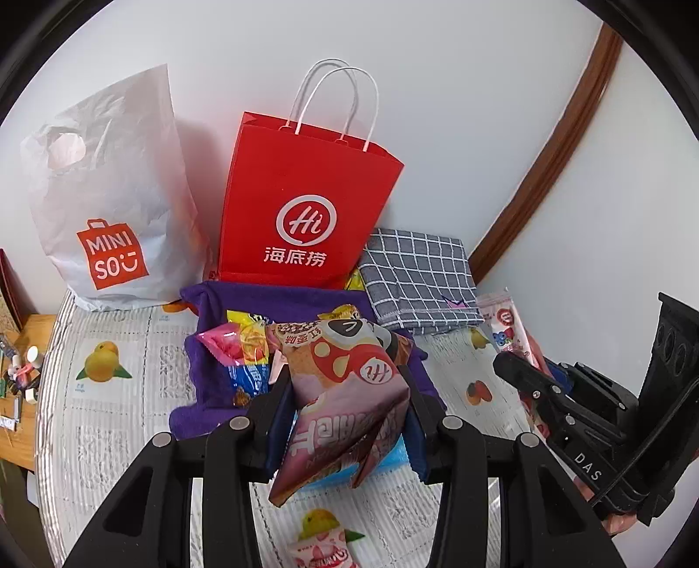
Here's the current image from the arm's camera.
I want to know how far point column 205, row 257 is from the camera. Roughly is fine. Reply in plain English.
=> It's roughly 37 centimeters from the lens.
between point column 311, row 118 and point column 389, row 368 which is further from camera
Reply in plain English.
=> Point column 311, row 118 is more distant.
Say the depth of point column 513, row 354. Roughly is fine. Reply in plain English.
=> About 14 centimeters from the camera.
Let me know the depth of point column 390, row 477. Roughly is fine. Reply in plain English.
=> 29 centimeters, roughly.
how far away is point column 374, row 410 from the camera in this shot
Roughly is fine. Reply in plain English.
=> Its depth is about 8 centimeters.
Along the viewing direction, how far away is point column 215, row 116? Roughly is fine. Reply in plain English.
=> The camera is 28 centimeters from point column 215, row 116.
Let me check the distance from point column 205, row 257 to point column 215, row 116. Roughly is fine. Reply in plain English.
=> Best guess: 21 centimeters.
